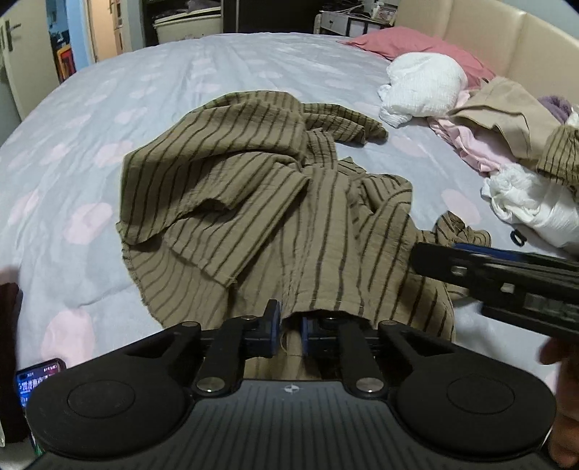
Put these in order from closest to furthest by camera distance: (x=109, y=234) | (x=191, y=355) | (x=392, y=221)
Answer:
(x=191, y=355), (x=392, y=221), (x=109, y=234)

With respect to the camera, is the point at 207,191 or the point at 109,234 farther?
the point at 109,234

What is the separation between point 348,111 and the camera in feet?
1.252

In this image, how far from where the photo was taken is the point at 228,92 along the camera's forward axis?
19.68 inches

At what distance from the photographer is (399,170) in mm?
365

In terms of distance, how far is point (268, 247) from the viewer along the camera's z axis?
7.28 inches

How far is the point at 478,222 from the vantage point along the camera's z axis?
0.316 metres

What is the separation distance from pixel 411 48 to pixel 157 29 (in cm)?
204.1

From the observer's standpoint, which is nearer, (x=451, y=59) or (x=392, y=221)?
(x=392, y=221)

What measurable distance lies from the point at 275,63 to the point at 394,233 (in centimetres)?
73.7

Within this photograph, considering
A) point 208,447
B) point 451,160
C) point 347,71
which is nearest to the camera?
point 208,447

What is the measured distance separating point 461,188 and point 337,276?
0.348m

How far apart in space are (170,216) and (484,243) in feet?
1.067

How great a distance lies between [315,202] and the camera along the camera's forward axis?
19.0 centimetres

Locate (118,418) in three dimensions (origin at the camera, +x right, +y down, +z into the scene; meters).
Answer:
(-0.039, 0.039, 0.041)

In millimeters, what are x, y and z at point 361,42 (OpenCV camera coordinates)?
(333, -970, 1012)

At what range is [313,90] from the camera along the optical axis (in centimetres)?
53.8

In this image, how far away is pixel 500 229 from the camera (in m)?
0.313

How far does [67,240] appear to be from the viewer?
0.235 meters

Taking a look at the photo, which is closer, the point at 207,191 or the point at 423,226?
the point at 207,191

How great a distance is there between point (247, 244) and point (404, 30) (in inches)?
56.26

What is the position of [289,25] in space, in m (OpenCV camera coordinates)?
(-0.027, -1.829, 1.728)
